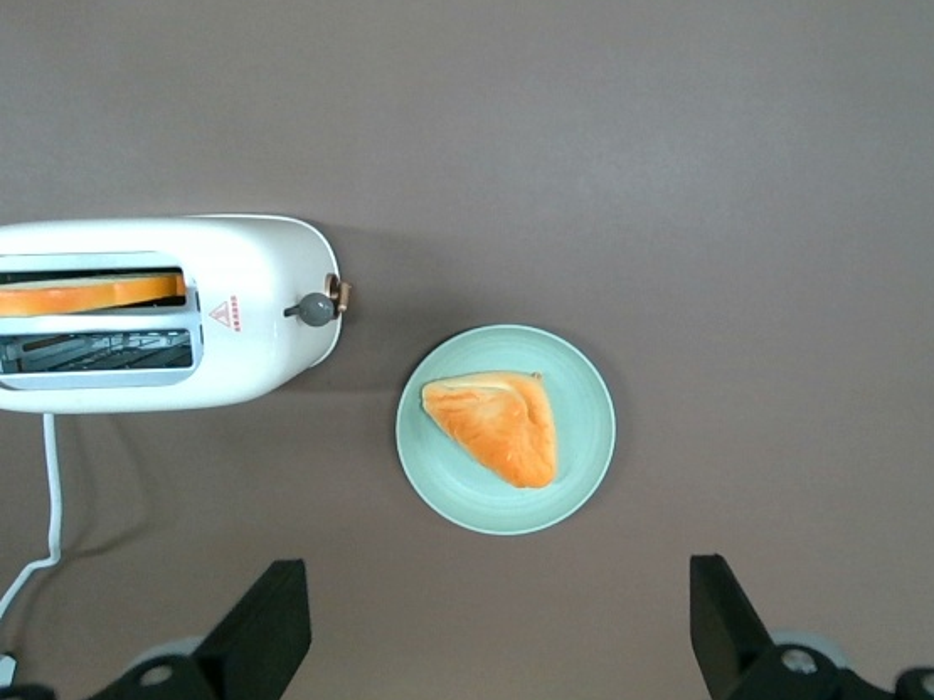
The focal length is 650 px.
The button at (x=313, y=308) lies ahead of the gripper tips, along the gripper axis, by 30.6 cm.
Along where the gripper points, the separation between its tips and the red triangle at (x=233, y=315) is 27.4 cm.
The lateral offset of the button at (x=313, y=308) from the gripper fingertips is 15.5 cm left.
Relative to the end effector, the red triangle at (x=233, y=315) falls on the left.
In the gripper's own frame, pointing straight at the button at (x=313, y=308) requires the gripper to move up.
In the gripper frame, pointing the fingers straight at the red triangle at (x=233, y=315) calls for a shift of 19.7 cm left and 2.8 cm up.
